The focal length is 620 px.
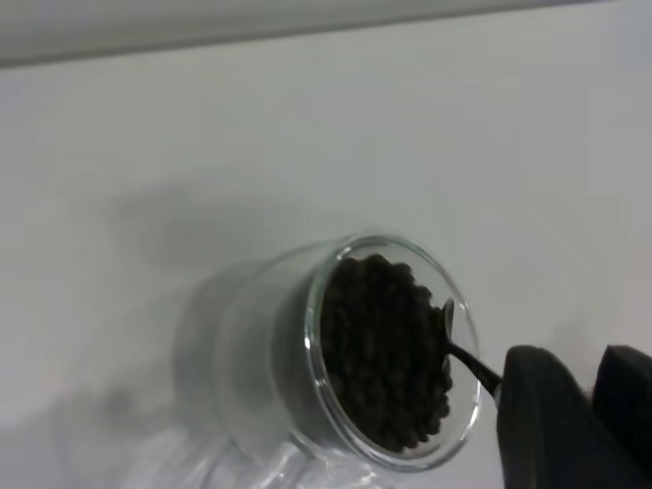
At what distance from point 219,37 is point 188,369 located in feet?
0.566

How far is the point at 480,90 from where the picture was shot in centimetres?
44.4

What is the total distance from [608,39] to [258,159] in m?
0.457

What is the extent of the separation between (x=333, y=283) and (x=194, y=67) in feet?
0.462

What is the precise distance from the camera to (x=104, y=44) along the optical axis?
0.291m

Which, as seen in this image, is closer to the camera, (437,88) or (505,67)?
(437,88)

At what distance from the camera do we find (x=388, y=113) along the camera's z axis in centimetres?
37.7

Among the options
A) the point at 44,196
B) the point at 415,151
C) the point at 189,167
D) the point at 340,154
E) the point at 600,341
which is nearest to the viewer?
the point at 44,196

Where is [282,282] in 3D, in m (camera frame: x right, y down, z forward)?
(-0.024, 0.015, 0.295)

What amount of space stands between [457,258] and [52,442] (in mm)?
249

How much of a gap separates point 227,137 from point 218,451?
0.471 ft

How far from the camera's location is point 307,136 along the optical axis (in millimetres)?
331

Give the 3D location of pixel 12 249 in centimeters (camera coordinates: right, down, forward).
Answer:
(-11.6, -0.1, 22.8)

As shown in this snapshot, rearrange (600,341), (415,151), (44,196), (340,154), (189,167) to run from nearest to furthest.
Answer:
1. (44,196)
2. (189,167)
3. (340,154)
4. (415,151)
5. (600,341)

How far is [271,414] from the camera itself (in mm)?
276

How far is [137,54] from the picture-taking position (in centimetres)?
28.7

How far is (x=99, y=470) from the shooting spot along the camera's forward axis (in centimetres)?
22.8

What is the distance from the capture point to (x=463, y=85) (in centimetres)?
43.3

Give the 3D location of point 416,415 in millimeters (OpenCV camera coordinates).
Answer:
(30, 60, 229)

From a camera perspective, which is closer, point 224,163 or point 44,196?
point 44,196

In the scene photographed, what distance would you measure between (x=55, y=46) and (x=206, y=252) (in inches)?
4.38

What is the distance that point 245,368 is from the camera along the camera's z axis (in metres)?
0.271

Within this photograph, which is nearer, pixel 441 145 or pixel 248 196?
pixel 248 196
